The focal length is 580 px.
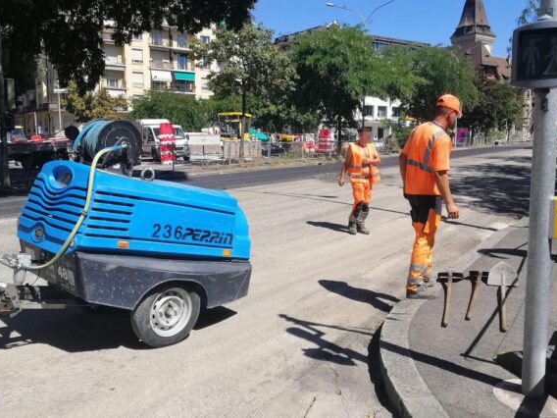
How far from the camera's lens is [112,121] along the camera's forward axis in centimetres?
482

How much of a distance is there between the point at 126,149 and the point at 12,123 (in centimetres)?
1523

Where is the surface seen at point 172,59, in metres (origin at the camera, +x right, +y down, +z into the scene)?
(-13.72, -19.32, 74.80)

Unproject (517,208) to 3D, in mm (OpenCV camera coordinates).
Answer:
(5651, -11, 13432)

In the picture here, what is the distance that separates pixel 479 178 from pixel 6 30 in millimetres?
17393

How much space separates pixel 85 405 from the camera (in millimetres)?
3728

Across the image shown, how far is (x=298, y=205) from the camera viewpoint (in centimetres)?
1304

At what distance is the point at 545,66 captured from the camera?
3.18 m

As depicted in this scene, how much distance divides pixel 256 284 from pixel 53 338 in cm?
237

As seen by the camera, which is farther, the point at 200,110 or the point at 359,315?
the point at 200,110

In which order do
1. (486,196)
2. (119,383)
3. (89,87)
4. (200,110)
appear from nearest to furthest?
(119,383) < (486,196) < (89,87) < (200,110)

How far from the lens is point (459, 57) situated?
2105 inches

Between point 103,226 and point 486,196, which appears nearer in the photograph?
point 103,226

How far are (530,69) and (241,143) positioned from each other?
25618mm

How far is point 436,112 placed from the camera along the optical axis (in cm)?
562

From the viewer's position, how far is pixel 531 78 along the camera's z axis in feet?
10.6

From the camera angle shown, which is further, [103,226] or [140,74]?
[140,74]

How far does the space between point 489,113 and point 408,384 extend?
69.0m

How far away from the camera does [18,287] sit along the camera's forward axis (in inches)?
172

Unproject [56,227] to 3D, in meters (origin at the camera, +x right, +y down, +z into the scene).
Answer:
(-1.62, 0.13, 4.26)

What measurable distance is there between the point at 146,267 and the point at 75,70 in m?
17.1

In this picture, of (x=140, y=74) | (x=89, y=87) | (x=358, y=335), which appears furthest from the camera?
(x=140, y=74)

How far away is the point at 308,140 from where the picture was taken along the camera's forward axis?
114ft
